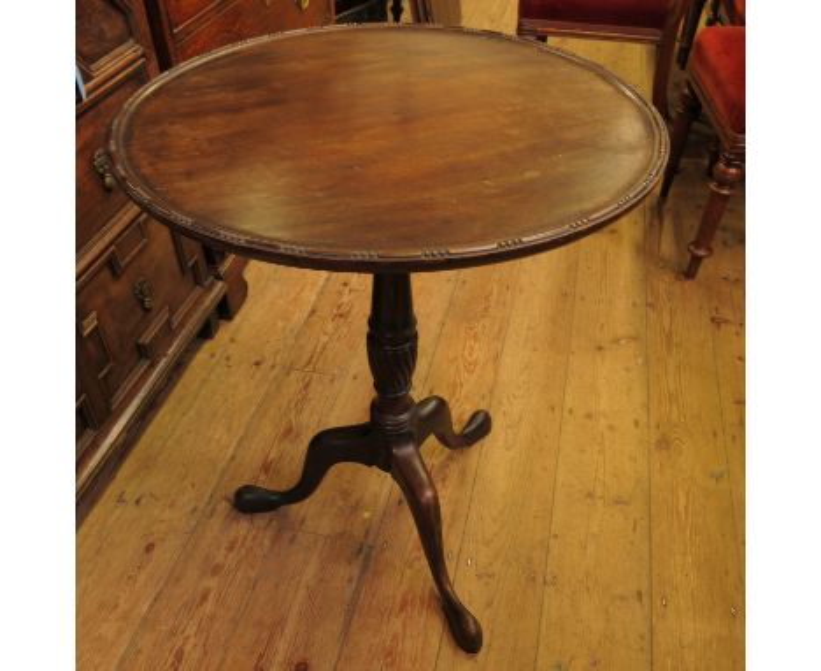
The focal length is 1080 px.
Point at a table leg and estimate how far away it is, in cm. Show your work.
Location: (392, 440)
Opposite edges: (374, 278), (465, 650)
Span in pixels = √((465 − 374)² + (650 − 278)²) = 383 px
True span ≈ 64.2 cm
Distance from the camera = focal length × true span ÷ span in pixels = 1080 × 64.2 ÷ 383 = 181.0 cm
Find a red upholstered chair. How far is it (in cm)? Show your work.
Location: (723, 115)
Opposite edges: (693, 276), (721, 27)
Span in pixels = √((721 − 693)² + (276 − 27)²) = 251 px
True span ≈ 55.2 cm
Distance from the camera = focal length × true span ÷ span in pixels = 1080 × 55.2 ÷ 251 = 237.5 cm
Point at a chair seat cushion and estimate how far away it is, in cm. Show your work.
Location: (721, 72)
Opposite edges: (714, 28), (735, 132)
Span in pixels = √((735 − 714)² + (132 − 28)²) = 106 px
True span ≈ 23.3 cm
Distance from the camera = focal length × true span ÷ span in pixels = 1080 × 23.3 ÷ 106 = 237.4 cm
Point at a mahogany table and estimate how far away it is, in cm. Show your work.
Location: (388, 194)
Opposite edges: (109, 141), (641, 199)
Span in pixels = √((641 − 109)² + (199 − 141)²) = 535 px
True span ≈ 76.3 cm
Distance from the camera = focal length × true span ÷ span in pixels = 1080 × 76.3 ÷ 535 = 154.0 cm
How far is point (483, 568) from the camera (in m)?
1.895
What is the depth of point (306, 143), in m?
1.533
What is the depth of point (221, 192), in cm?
144.6
